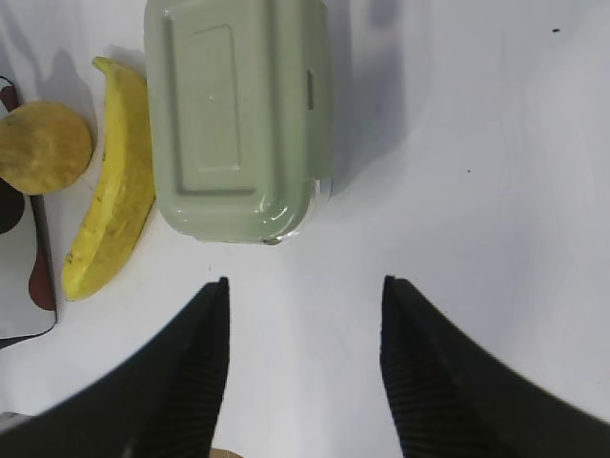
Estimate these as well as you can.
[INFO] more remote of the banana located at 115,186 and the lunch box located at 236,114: The banana
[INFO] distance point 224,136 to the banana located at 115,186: 12 cm
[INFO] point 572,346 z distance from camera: 22 cm
